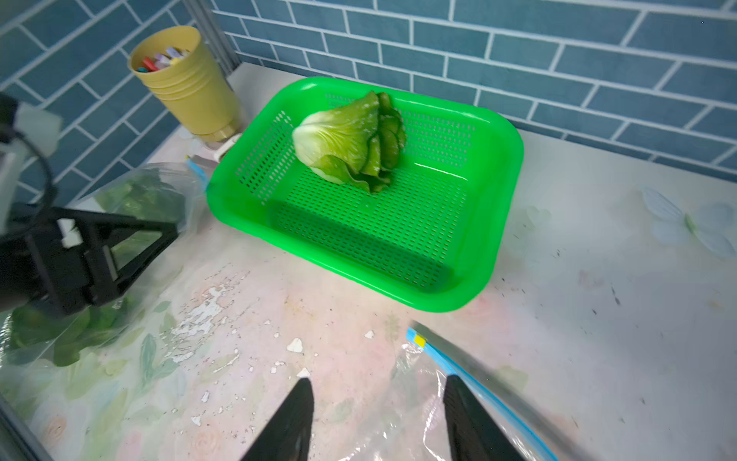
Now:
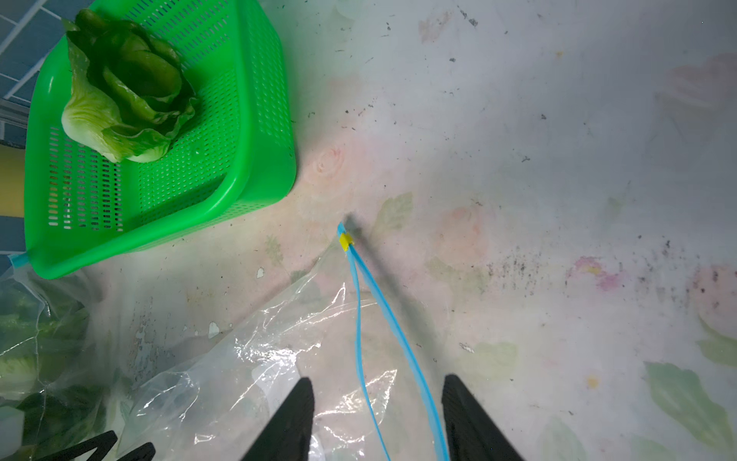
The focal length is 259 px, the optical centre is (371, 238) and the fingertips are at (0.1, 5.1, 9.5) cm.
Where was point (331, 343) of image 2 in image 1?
[405, 443]
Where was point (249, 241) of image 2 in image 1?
[373, 303]
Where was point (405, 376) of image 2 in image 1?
out of view
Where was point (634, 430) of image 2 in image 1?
out of view
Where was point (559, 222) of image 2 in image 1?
out of view
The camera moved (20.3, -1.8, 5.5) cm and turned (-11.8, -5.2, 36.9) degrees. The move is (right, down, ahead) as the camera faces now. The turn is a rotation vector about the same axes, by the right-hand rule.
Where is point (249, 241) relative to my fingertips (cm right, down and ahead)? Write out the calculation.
In image 1: (373, 303)
Lens distortion: small
With the camera's turn undone = (373, 303) rotated by (11.8, 5.2, -36.9) degrees = (416, 231)
Disparity in x = 416 - 249 = 167 px
Pixels from centre = 416 - 371 = 45 px
Depth = (focal length * move right - pixels from centre * move ahead) / disparity = (259 * 20.3 - 45 * 5.5) / 167 = (5257.7 - 247.5) / 167 = 5010.2 / 167 = 30.0 cm
Right of the camera = (x - centre x) * depth / focal length = (249 - 371) * 30.0 / 259 = -14.1 cm
Down from the camera = (y - centre y) * depth / focal length = (241 - 238) * 30.0 / 259 = 0.3 cm
Offset = (right, down, depth) - fingertips = (-14.1, 0.3, 30.0) - (0.1, 5.1, 9.5) = (-14.2, -4.8, 20.5) cm
Between the fingers? no
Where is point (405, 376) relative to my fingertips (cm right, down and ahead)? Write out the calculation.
In image 1: out of view, so can't triangulate
Estimated depth ≈ 22.4 cm
Right of the camera ≈ 2.9 cm
Down from the camera ≈ 11.1 cm
Offset = (right, down, depth) - fingertips = (2.9, 11.1, 22.4) - (0.1, 5.1, 9.5) = (2.8, 6.0, 12.9) cm
Between the fingers? no
